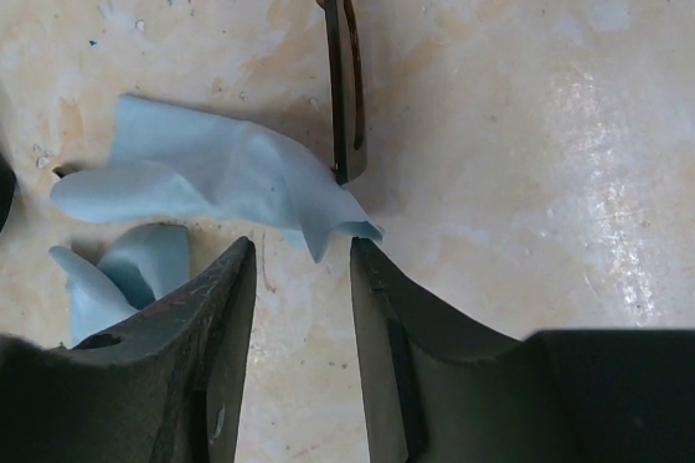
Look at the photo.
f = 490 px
> How far is the light blue cloth @ (145,266) laterally from where the fingertips are, in centimeters?
left by 7.1 centimetres
> What is the projected distance from the fingertips to the light blue cloth @ (145,266) along the approach direction, in centimeters?
2.7 centimetres
